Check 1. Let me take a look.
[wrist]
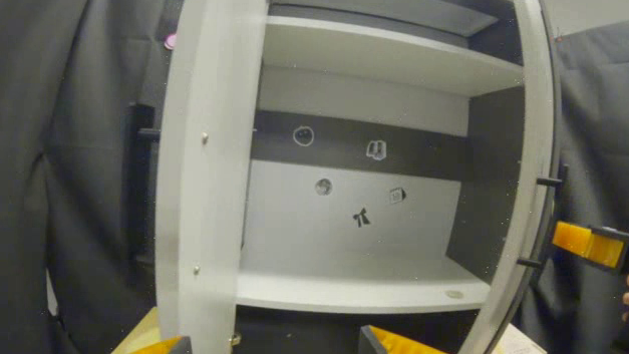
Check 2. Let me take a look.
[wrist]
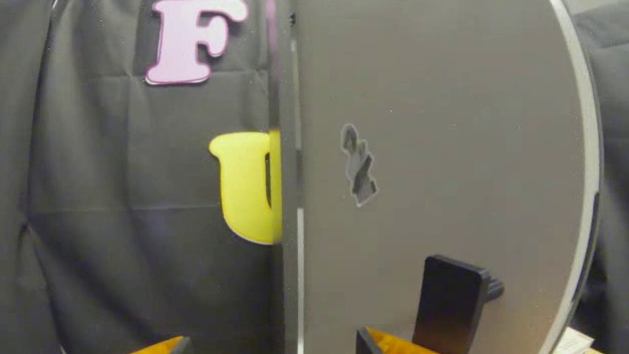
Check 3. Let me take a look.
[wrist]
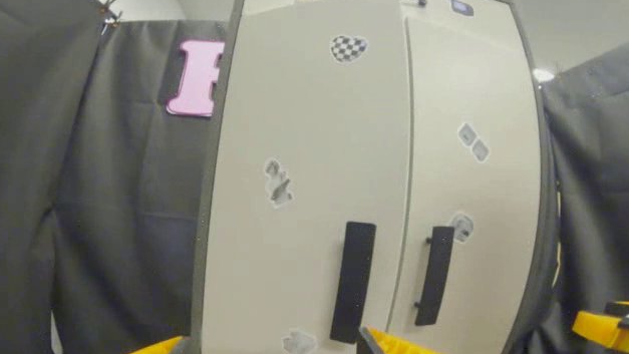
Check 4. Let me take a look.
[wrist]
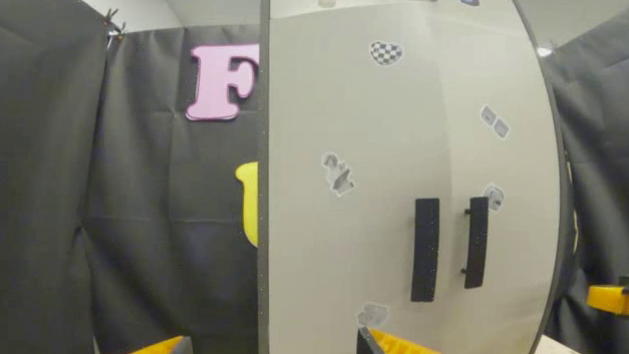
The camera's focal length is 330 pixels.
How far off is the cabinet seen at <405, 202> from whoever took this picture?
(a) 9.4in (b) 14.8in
(b) 14.8in
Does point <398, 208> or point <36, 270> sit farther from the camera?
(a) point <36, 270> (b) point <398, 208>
(a) point <36, 270>
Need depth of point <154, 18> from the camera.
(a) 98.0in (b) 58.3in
(b) 58.3in
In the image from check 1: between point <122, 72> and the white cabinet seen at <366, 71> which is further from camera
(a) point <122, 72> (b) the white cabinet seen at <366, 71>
(a) point <122, 72>
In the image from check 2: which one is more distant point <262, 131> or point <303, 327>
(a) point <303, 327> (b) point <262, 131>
(b) point <262, 131>
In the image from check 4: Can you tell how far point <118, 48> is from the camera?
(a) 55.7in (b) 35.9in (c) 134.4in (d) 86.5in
(b) 35.9in
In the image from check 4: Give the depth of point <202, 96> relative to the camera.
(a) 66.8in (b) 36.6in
(b) 36.6in
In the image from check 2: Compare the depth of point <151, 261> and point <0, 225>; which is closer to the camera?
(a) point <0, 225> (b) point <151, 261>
(a) point <0, 225>
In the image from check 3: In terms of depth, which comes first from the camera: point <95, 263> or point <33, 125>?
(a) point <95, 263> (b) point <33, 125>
(b) point <33, 125>
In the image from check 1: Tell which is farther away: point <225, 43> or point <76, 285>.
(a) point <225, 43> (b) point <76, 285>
(b) point <76, 285>
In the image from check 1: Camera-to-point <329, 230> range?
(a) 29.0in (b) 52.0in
(a) 29.0in
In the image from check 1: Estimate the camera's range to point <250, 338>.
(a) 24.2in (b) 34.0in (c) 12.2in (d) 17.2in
(a) 24.2in
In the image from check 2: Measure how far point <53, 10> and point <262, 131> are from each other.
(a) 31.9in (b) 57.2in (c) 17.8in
(a) 31.9in
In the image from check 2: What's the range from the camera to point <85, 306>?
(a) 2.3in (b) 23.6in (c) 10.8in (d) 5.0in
(b) 23.6in
